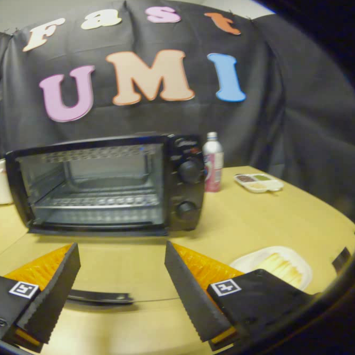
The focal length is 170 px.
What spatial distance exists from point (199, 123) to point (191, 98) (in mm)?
134

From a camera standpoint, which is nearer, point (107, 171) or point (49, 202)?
point (49, 202)

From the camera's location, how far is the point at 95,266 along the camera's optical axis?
22.3 centimetres

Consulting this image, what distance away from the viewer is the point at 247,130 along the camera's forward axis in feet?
2.669

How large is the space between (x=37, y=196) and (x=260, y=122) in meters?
0.996

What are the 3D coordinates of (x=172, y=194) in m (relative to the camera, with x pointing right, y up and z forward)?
(-0.007, -0.032, 0.287)

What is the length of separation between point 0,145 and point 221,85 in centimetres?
121.7

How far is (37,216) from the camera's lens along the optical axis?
9.75 inches

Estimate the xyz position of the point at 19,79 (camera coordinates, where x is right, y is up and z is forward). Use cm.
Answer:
(-76.5, 63.1, 48.6)

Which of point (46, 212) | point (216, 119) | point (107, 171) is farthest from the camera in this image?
point (216, 119)

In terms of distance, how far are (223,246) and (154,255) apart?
0.132 meters

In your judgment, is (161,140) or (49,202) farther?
(49,202)

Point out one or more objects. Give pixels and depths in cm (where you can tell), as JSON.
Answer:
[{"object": "pink-labelled bottle", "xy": [213, 162], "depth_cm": 55.1}, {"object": "wooden table", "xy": [260, 220], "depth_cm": 39.8}, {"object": "small white divided tray", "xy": [259, 182], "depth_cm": 62.1}, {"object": "black toaster oven", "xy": [105, 185], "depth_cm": 47.3}, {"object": "white plate", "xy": [300, 268]}]

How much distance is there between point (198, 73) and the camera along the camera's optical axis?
2.193ft

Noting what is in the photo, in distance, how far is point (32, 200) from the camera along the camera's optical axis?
23.5cm

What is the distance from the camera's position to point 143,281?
21.0 cm

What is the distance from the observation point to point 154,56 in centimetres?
60.3

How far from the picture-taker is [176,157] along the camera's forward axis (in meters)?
0.268
